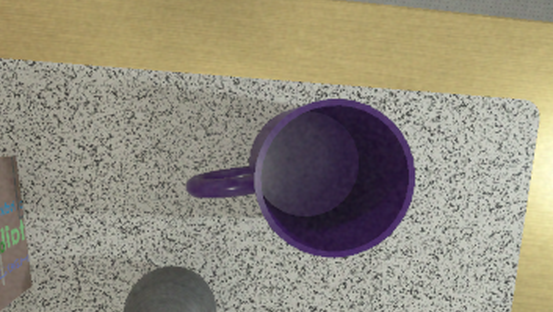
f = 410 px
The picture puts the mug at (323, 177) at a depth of 27.3 centimetres.
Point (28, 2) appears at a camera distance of 25.0 centimetres.
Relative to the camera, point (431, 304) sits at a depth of 29.1 centimetres.
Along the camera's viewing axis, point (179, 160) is 26.6 centimetres out.
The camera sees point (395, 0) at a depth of 94.7 centimetres.
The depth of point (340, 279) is 28.3 centimetres.
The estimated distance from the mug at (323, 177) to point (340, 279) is 7.1 centimetres.
